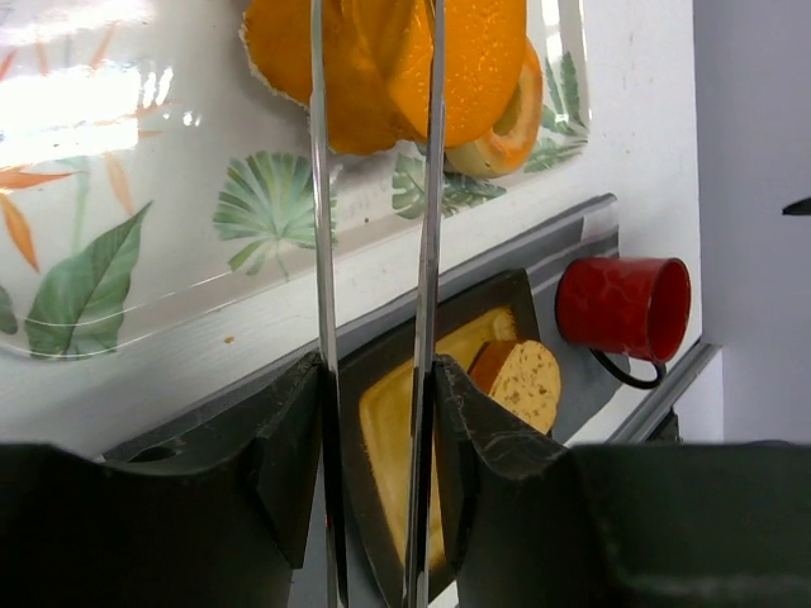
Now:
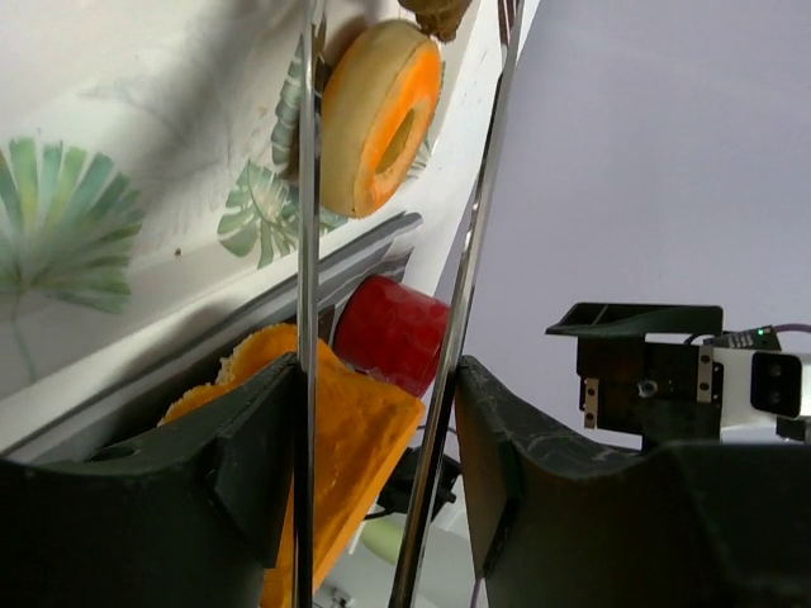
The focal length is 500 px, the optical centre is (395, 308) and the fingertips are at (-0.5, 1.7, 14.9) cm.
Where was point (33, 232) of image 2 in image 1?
[277, 204]
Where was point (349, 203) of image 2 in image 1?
[480, 160]
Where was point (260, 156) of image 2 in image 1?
[407, 150]
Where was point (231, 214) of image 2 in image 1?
[399, 194]
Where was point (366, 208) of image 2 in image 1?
[499, 161]
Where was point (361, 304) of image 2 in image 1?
[571, 282]
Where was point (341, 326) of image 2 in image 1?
[558, 306]
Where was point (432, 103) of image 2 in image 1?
[534, 70]
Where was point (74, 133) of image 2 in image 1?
[284, 146]
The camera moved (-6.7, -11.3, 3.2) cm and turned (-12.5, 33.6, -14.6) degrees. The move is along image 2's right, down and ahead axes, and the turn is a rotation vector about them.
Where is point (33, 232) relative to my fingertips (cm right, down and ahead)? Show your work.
Same point in image 1: (277, 204)
Lens distortion: small
Without the rotation = (277, 204) rotated by (12.5, -33.6, 14.6) degrees = (-100, -86)
Disparity in y = -86 - 232 = -318 px
Pixels from centre = -86 - 308 = -394 px
Depth = (focal length * move down - pixels from centre * move ahead) / disparity = (500 * (-11.3) - (-394) * 3.2) / (-318) = (-5650 - (-1260.8)) / (-318) = -4389.2 / (-318) = 13.8 cm
Right of the camera: about -10.2 cm
Down from the camera: about -2.1 cm
Offset = (right, down, depth) - fingertips = (-10.2, -2.1, 13.8) - (-0.5, 1.7, 14.9) = (-9.7, -3.8, -1.1) cm
Is that point where the fingertips would close? no
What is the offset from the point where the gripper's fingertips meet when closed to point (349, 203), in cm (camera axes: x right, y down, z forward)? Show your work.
Same point in image 1: (480, 160)
Lens distortion: small
Without the rotation = (480, 160) rotated by (12.5, -33.6, 14.6) degrees = (227, 7)
Disparity in y = 7 - 203 = -196 px
Pixels from centre = 7 - 308 = -301 px
Depth = (focal length * move down - pixels from centre * move ahead) / disparity = (500 * (-11.3) - (-301) * 3.2) / (-196) = (-5650 - (-963.2)) / (-196) = -4686.8 / (-196) = 23.9 cm
Right of the camera = (x - centre x) * depth / focal length = (349 - 395) * 23.9 / 500 = -2.2 cm
Down from the camera = (y - centre y) * depth / focal length = (203 - 308) * 23.9 / 500 = -5.0 cm
Offset = (right, down, depth) - fingertips = (-2.2, -5.0, 23.9) - (-0.5, 1.7, 14.9) = (-1.7, -6.7, 9.0) cm
Is that point where the fingertips would close? no
